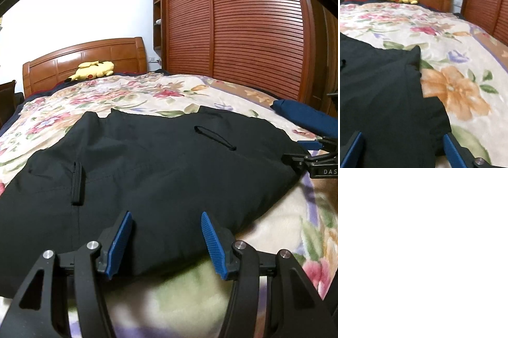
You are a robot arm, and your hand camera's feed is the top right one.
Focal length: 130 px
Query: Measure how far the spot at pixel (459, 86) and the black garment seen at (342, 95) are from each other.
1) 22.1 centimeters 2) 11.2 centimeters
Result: 1)
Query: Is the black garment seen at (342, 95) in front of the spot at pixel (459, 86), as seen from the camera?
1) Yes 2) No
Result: 1)
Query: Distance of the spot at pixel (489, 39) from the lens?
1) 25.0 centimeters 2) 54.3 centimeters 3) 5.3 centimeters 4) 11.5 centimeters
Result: 2)
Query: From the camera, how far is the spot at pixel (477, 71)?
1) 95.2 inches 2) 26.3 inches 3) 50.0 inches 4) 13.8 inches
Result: 4)
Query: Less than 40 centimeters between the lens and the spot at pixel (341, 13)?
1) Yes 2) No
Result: 2)
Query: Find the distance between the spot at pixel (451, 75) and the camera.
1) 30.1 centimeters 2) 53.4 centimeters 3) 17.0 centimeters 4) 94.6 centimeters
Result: 1)
